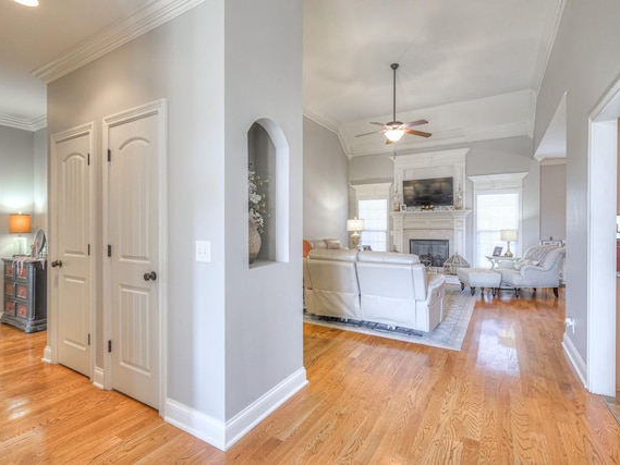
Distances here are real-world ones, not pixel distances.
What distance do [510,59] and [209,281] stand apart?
5.54 metres

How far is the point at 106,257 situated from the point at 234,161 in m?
1.48

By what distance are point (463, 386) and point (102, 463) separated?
99.8 inches

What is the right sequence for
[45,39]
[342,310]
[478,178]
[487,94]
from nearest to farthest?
[45,39]
[342,310]
[487,94]
[478,178]

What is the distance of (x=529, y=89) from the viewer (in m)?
5.97

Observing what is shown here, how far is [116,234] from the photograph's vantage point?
261 centimetres

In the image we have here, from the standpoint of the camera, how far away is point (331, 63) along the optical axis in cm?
504

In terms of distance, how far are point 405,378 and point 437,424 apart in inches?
25.2

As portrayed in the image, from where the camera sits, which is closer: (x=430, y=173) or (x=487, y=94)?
(x=487, y=94)

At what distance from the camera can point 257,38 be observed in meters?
2.19

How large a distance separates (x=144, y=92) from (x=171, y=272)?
1.33 meters

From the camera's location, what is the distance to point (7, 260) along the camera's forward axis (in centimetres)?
460

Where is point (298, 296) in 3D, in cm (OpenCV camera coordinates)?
(-9, 52, 264)

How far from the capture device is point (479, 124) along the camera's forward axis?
7133 mm

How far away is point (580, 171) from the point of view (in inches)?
107

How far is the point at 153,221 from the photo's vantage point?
2335 millimetres

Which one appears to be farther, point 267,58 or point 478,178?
point 478,178

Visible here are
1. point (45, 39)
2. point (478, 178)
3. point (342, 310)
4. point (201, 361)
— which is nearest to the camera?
point (201, 361)

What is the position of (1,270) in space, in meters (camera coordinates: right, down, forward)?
(-4.37, 0.54, 4.73)

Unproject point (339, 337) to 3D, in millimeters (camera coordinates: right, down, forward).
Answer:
(351, 1236, 3817)

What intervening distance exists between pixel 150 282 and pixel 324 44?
12.6ft

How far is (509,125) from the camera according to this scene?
696 cm
